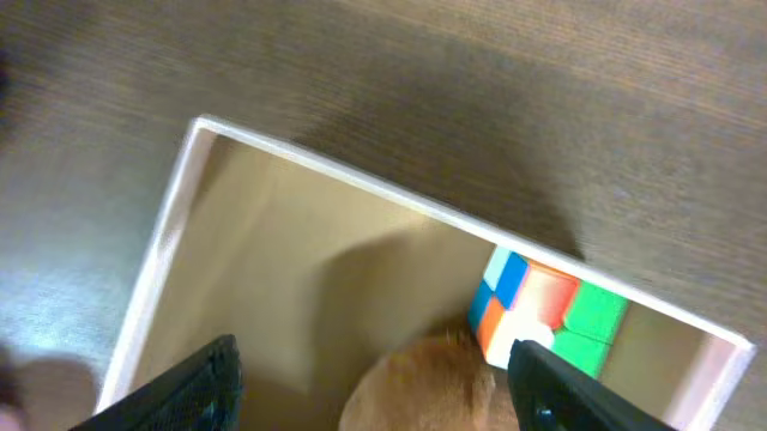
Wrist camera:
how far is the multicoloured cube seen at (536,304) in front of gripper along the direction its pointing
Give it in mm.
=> ~68 mm
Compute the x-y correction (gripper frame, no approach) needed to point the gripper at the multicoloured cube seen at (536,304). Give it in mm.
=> right 69 mm and down 36 mm
